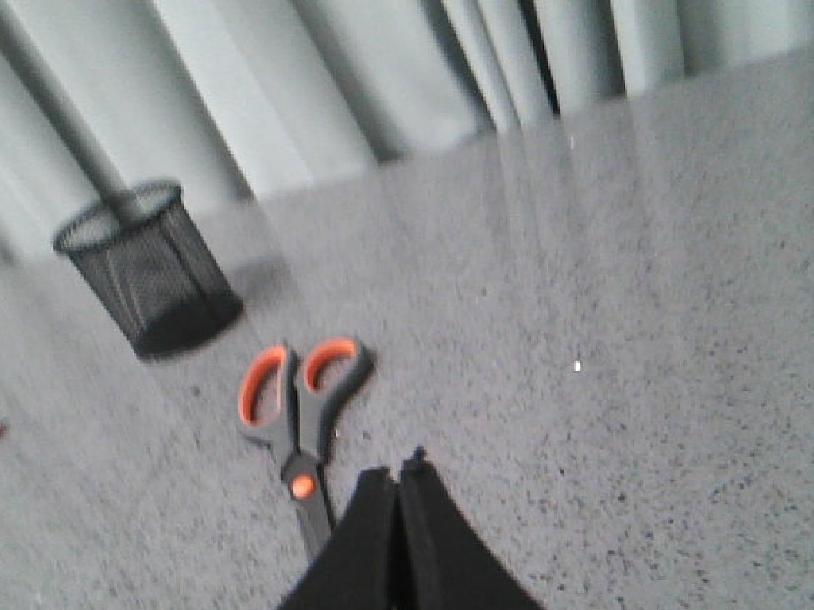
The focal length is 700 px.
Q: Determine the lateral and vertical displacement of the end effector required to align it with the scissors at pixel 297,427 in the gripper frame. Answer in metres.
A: Go 0.049 metres to the left and 0.101 metres down.
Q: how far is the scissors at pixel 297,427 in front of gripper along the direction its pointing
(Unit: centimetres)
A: 21.7 centimetres or so.
